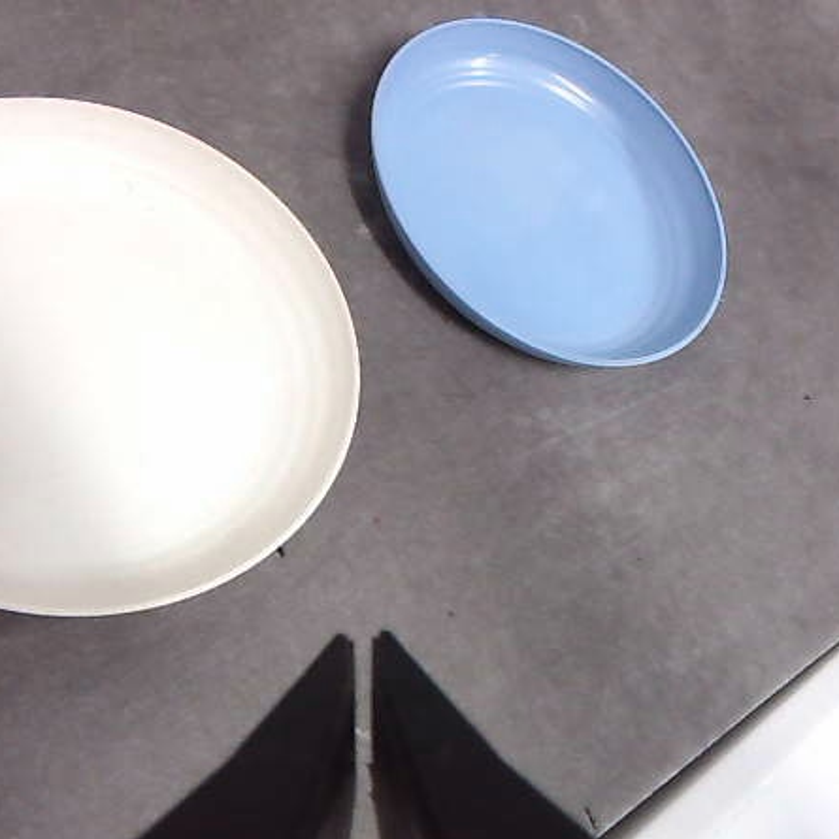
how far left-right is the white plate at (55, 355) relative to the hand
Give it in centimeters. Return JSON. Use signs: + is right.
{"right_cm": -11.6}
What advance is still needed to bring the fingertips level with the white plate in centimeters? Return JSON.
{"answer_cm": 20.6}
